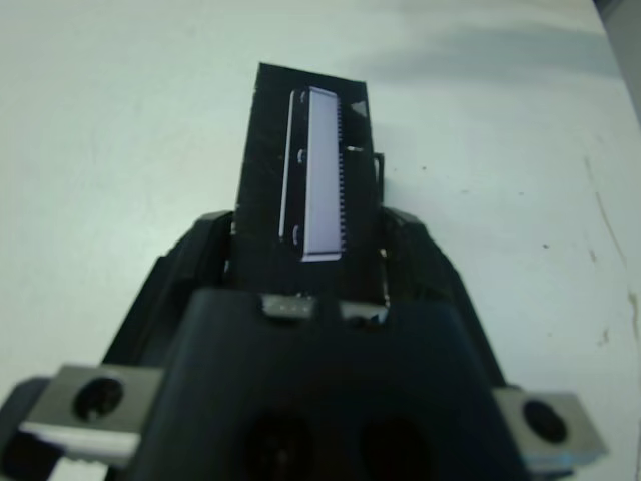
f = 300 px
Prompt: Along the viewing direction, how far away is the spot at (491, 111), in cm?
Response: approximately 24.3 cm

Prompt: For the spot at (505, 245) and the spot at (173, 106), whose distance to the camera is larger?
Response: the spot at (173, 106)

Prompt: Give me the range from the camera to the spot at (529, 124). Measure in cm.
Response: approximately 23.7 cm

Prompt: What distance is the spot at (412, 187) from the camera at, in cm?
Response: approximately 21.9 cm

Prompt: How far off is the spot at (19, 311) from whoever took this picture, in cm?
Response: approximately 19.0 cm

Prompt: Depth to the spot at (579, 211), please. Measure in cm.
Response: approximately 20.6 cm

